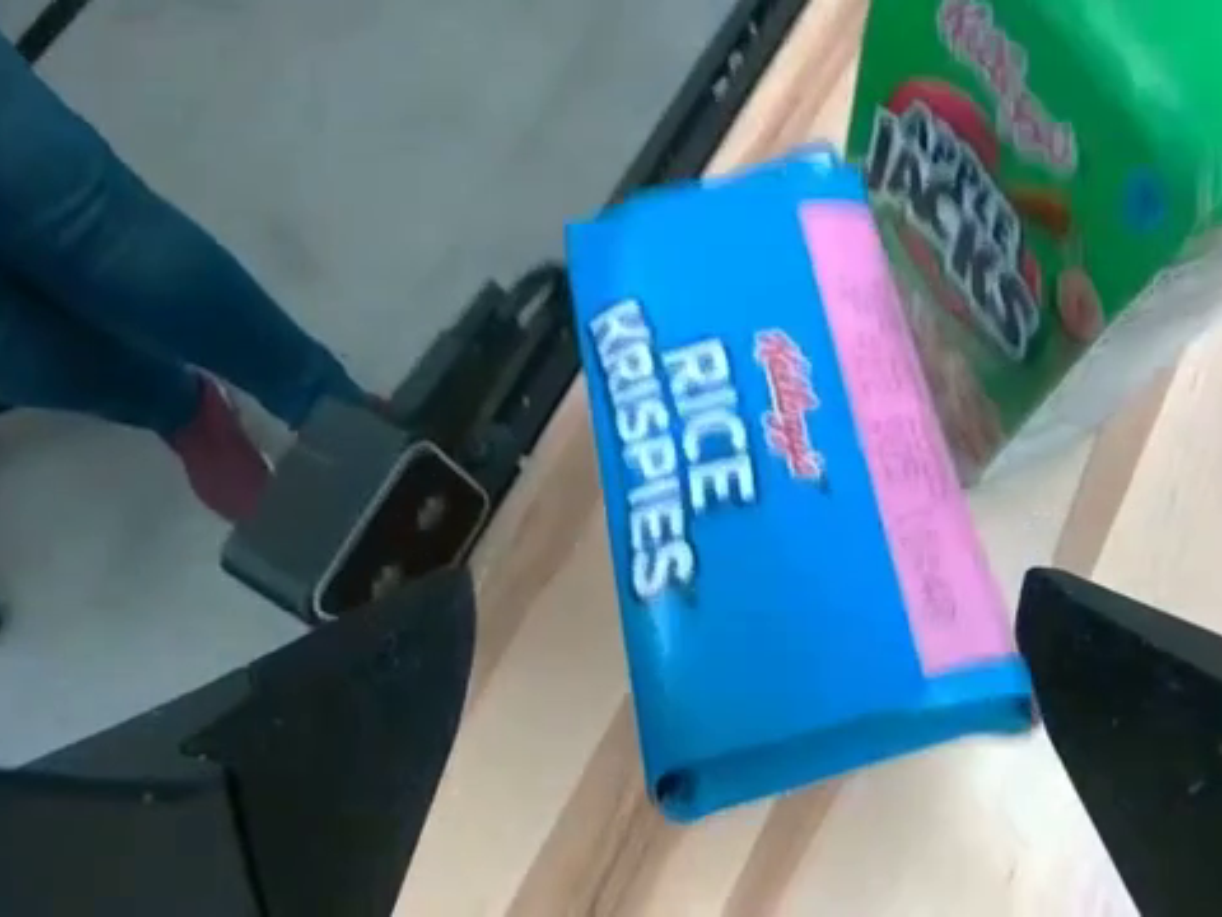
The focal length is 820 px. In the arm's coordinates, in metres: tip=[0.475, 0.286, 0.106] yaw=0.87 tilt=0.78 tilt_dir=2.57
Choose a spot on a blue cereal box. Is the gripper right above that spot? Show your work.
Blue cereal box: at (793, 485)
Spot straight below the gripper: (749, 602)
Gap right in the image ≈ 0.005 m
Gap up in the image ≈ 0.006 m
Image right, in the arm's axes = (cos(yaw), sin(yaw)) = (cos(0.87), sin(0.87)) = (0.645, 0.764)
Image up, in the arm's axes = (-sin(yaw), cos(yaw)) = (-0.764, 0.645)
Move = gap right * image right + gap up * image up = 0.005 * (0.645, 0.764) + 0.006 * (-0.764, 0.645) = (-0.001, 0.008) m
Target = tip + move = (0.475, 0.286) + (-0.001, 0.008) = (0.474, 0.294) m
Distance to move = sqrt((-0.001)^2 + 0.008^2) = 0.008 m
Lined up (within 0.02 m)? 0.008 < 0.02, so yes
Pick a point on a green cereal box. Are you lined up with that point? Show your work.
Green cereal box: at (1101, 207)
Spot straight below the gripper: (749, 602)
Gap right in the image ≈ 0.051 m
Gap up in the image ≈ 0.052 m
Image right, in the arm's axes = (cos(yaw), sin(yaw)) = (cos(0.87), sin(0.87)) = (0.645, 0.764)
Image up, in the arm's axes = (-sin(yaw), cos(yaw)) = (-0.764, 0.645)
Move = gap right * image right + gap up * image up = 0.051 * (0.645, 0.764) + 0.052 * (-0.764, 0.645) = (-0.007, 0.073) m
Target = tip + move = (0.475, 0.286) + (-0.007, 0.073) = (0.468, 0.359) m
Distance to move = sqrt((-0.007)^2 + 0.073^2) = 0.073 m
Lined up (within 0.02 m)? 0.073 >= 0.02, so no
